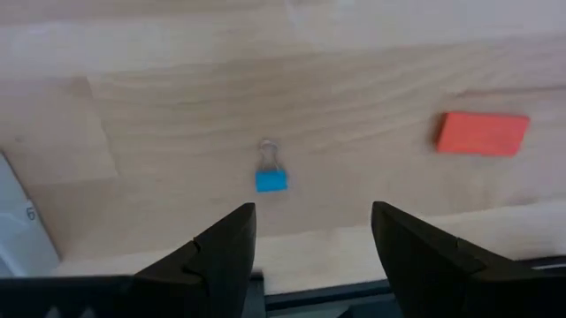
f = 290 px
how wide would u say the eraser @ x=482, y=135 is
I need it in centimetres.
2.1 cm
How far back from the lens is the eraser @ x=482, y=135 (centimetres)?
14.0 cm
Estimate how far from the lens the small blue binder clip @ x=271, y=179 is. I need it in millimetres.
138 mm
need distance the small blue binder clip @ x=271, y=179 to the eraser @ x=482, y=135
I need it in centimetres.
10.6 cm
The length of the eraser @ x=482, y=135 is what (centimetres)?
4.6 cm
